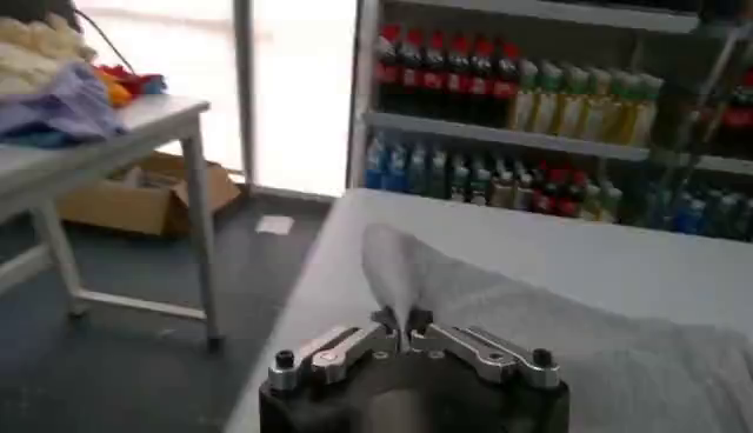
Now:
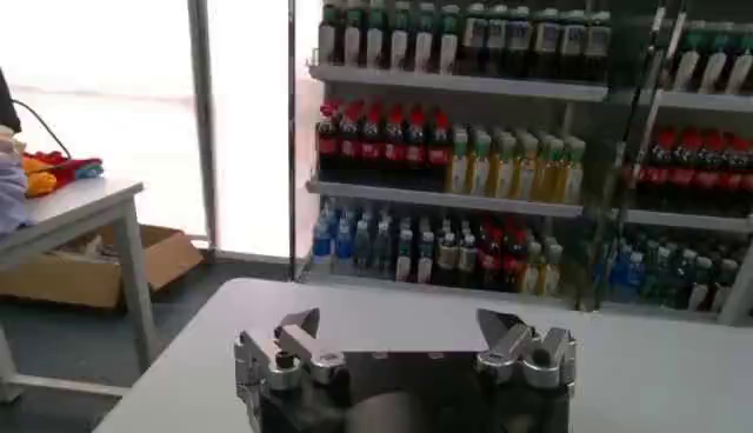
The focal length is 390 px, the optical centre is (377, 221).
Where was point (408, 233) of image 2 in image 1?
[463, 170]
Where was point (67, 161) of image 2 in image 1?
[132, 76]
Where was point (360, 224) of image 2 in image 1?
[414, 158]
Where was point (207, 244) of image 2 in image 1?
[243, 178]
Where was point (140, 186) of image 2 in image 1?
[206, 104]
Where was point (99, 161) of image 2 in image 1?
[161, 77]
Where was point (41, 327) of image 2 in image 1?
[94, 250]
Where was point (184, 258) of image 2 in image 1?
[223, 191]
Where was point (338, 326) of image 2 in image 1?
[469, 235]
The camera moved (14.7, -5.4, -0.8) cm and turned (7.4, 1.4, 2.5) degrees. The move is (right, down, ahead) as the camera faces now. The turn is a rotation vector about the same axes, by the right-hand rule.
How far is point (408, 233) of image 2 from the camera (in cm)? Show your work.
Match in image 1: (463, 170)
Lens distortion: small
Without the rotation = (463, 170) rotated by (-7.4, -1.4, -2.5) degrees = (451, 217)
Shift in x = 451 - 408 = 43 px
Pixels from centre = 451 - 377 = 74 px
Depth = (focal length * move right - pixels from centre * move ahead) / shift = (390 * 14.7 - 74 * (-0.8)) / 43 = (5733 - (-59.2)) / 43 = 5792.2 / 43 = 134.7 cm
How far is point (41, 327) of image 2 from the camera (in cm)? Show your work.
Match in image 1: (94, 250)
Lens distortion: small
Without the rotation = (94, 250) rotated by (-7.4, -1.4, -2.5) degrees = (76, 316)
Shift in x = 76 - 41 = 35 px
Pixels from centre = 76 - 377 = -301 px
Depth = (focal length * move right - pixels from centre * move ahead) / shift = (390 * 14.7 - (-301) * (-0.8)) / 35 = (5733 - 240.8) / 35 = 5492.2 / 35 = 156.9 cm
